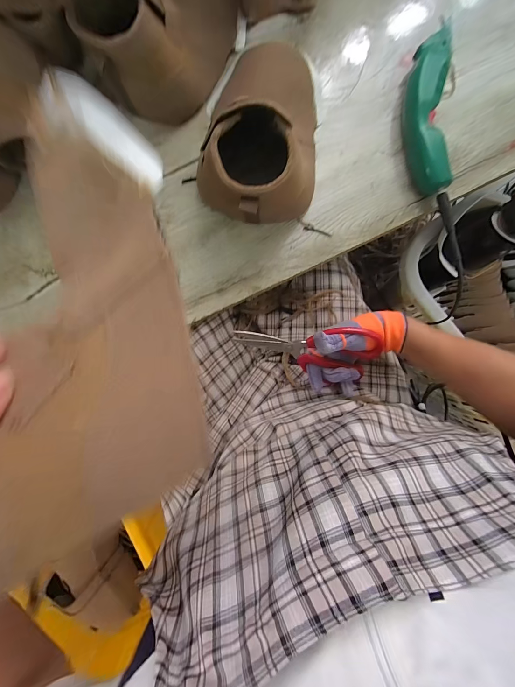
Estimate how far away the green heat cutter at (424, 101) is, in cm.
40.1
